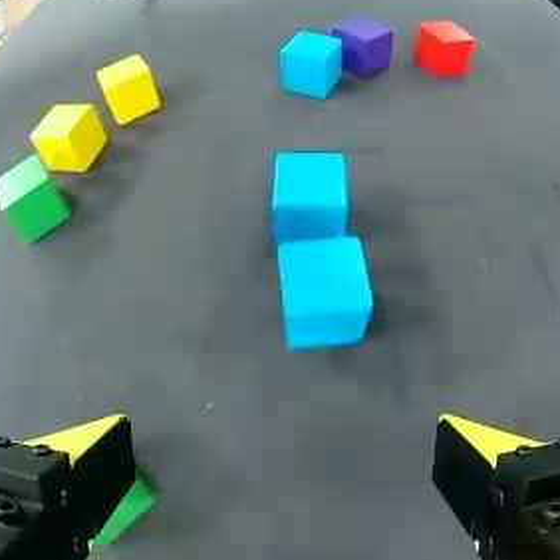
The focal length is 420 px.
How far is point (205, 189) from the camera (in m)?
0.208
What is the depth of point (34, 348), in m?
0.164
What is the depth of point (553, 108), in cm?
24.8
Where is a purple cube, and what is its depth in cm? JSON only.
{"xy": [368, 40], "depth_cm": 23.5}
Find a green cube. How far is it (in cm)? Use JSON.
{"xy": [32, 201], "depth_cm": 17.9}
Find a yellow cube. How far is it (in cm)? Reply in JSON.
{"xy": [130, 86], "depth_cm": 22.5}
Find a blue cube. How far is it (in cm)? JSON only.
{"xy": [328, 300], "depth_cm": 14.1}
